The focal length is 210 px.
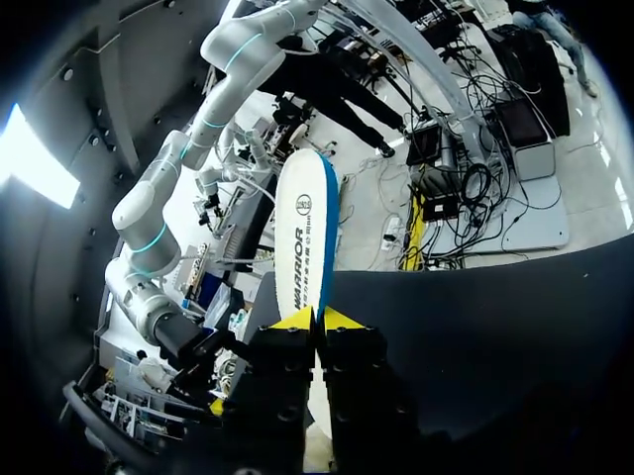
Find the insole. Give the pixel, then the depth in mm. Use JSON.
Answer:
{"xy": [305, 233], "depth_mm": 115}

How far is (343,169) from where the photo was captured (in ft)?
7.331

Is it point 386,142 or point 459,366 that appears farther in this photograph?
point 386,142

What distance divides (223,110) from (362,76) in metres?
3.099

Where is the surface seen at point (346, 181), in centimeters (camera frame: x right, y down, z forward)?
(27.6, -52.5, 207.8)

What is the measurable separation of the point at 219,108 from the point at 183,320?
0.450 metres

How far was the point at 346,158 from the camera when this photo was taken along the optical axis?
7.586 ft

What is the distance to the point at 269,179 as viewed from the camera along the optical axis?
4.466 ft

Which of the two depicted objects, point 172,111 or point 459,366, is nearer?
point 459,366

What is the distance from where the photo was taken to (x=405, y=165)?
1.484 m

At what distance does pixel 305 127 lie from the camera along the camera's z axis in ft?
8.405

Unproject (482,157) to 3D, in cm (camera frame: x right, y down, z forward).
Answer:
(81.9, -37.7, 75.9)

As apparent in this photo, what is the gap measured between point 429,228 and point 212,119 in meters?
1.067

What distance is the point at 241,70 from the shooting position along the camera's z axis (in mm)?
311

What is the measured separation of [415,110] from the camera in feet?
3.376

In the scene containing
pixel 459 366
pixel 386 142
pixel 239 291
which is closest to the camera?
pixel 459 366

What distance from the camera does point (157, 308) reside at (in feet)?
0.802

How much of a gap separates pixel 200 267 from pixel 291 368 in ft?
14.106
